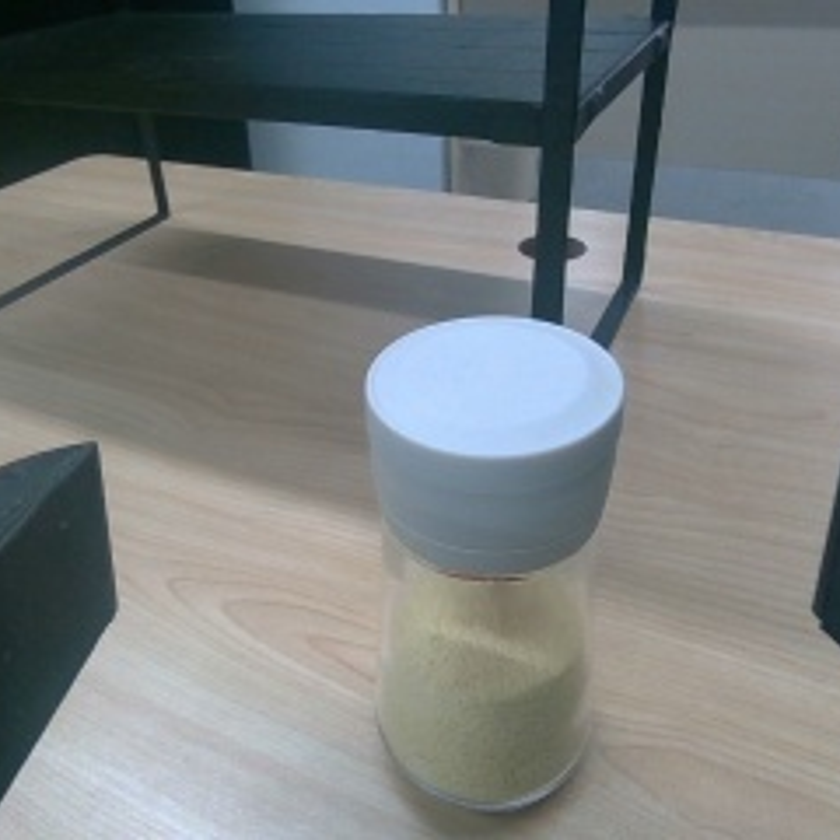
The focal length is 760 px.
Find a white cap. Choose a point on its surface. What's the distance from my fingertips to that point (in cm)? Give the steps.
Where the fingertips would meet: at (454, 464), depth ≈ 11.2 cm
White cap: at (491, 390), depth ≈ 23.0 cm
Ahead = object depth - fingertip depth = 23.0 - 11.2 = 11.8 cm
Right of the fingertips ≈ 2.0 cm
Down from the fingertips ≈ -1.5 cm
Total distance = √(ahead² + right² + down²) = √(11.8² + 2.0² + (-1.5)²) = 12.1 cm
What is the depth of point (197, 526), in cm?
41.1
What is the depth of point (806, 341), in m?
0.556
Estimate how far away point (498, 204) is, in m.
0.831
